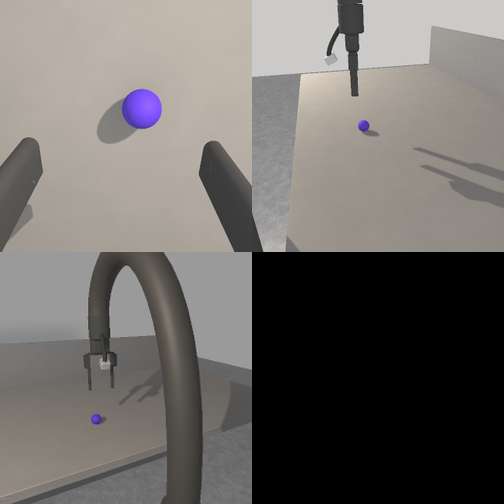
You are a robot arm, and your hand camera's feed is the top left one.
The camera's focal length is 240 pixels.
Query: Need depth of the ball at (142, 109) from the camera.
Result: The depth is 21.7cm.
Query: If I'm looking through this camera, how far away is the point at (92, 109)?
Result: About 25.8cm from the camera.
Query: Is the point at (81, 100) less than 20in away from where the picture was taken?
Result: yes
